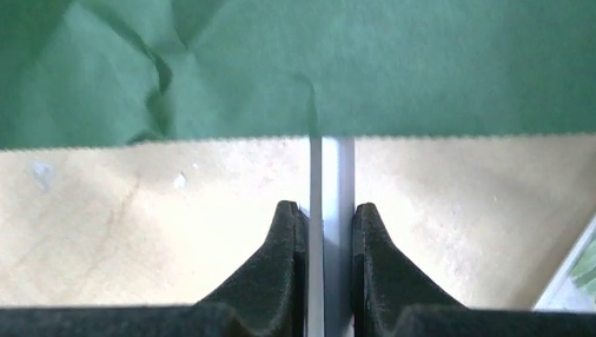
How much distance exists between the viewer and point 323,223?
11.9 centimetres

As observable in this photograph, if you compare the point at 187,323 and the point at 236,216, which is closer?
the point at 187,323

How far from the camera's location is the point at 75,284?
0.308 m

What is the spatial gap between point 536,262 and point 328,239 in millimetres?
153

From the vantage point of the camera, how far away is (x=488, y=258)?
231mm

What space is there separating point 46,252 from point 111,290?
45mm

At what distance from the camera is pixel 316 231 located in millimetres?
117

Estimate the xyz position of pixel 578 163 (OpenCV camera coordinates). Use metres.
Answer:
(0.120, -0.002, 0.208)

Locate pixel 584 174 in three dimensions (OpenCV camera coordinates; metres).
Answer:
(0.123, 0.003, 0.209)

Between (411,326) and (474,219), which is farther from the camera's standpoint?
(474,219)

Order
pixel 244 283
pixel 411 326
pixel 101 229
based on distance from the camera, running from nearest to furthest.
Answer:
pixel 411 326
pixel 244 283
pixel 101 229

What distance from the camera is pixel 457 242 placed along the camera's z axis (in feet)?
0.765

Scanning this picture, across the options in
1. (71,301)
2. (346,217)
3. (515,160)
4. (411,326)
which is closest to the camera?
(411,326)

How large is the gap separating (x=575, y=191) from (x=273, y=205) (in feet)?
0.456

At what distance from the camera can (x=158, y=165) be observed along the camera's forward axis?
268mm

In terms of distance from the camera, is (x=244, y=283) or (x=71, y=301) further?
(x=71, y=301)

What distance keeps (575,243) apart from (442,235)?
5.8 cm

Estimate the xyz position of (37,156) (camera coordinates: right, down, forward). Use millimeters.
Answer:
(-142, -7, 289)

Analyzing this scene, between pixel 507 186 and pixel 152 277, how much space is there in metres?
0.194

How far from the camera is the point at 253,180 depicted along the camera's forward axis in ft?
0.836

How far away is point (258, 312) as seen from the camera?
73 millimetres

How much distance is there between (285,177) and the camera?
0.817ft

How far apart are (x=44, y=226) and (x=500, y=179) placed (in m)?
0.250
